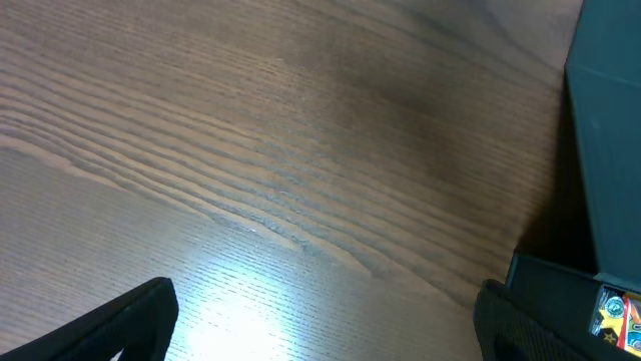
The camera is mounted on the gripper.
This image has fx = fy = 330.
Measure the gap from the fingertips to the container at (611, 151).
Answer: around 26.1 cm
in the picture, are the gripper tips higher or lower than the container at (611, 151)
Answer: lower
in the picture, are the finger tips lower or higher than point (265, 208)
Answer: lower
